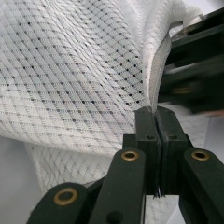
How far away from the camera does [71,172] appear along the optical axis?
141mm

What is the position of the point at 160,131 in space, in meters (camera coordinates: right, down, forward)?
(0.021, 0.009, 0.085)

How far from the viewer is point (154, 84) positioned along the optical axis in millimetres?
116

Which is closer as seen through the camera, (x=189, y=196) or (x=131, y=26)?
(x=189, y=196)

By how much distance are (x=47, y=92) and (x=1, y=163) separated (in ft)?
0.27

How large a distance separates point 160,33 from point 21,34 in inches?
3.75

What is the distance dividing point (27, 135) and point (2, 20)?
8.6 cm

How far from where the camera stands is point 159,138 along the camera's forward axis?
81mm

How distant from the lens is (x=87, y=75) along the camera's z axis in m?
0.14

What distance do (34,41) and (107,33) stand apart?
53 mm

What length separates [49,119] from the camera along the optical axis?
5.25 inches

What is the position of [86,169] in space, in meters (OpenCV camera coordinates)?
(-0.017, 0.039, 0.139)

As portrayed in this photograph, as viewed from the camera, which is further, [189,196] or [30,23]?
[30,23]

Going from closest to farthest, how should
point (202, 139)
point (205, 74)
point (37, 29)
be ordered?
point (205, 74), point (37, 29), point (202, 139)

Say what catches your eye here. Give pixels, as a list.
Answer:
- white mesh bag [60, 79]

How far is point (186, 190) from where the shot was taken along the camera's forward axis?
0.07m

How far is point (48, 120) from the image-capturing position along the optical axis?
13.3cm

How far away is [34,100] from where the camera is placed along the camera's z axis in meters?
0.14
